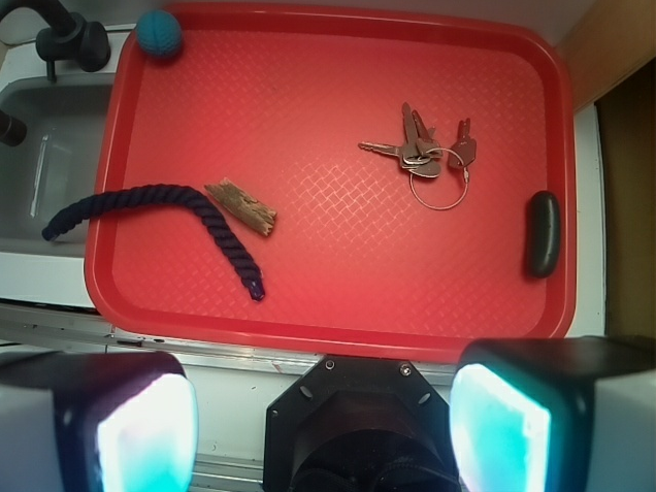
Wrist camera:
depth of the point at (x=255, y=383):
28cm
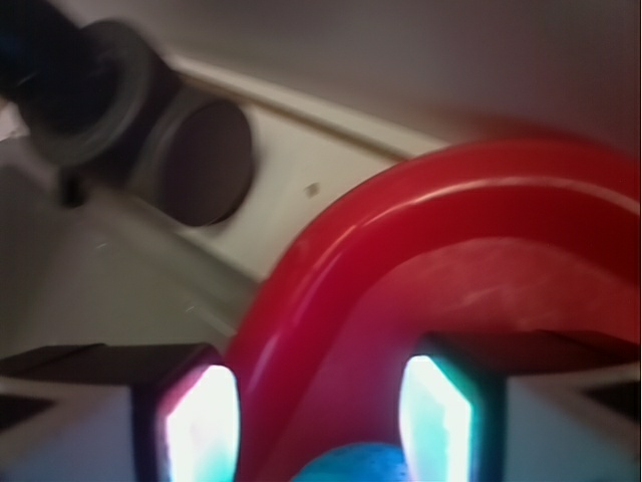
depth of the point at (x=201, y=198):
8cm
